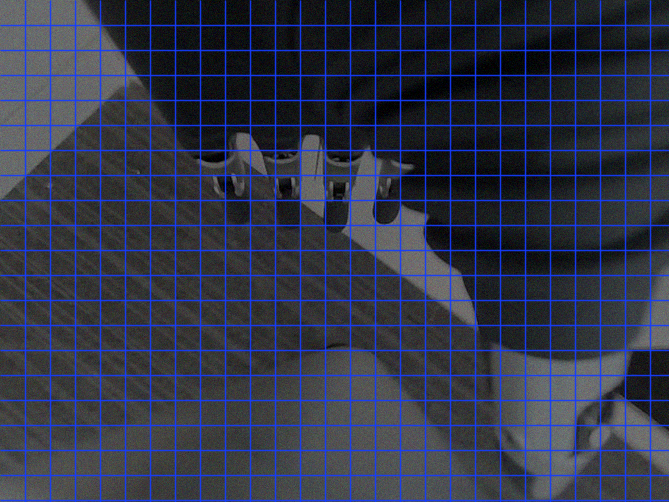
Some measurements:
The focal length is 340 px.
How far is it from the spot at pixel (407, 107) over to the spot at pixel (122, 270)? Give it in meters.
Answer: 0.574 m.
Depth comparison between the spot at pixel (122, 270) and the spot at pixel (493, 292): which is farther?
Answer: The spot at pixel (122, 270).
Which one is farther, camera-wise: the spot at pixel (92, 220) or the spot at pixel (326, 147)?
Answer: The spot at pixel (92, 220).
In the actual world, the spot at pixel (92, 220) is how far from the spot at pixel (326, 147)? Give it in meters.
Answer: 0.571 m.
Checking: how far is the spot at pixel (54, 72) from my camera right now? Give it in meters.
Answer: 0.500 m.
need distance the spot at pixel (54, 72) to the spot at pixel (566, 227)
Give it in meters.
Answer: 0.669 m.
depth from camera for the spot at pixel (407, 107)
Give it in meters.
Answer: 0.055 m.
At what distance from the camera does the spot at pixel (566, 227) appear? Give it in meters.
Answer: 0.050 m.
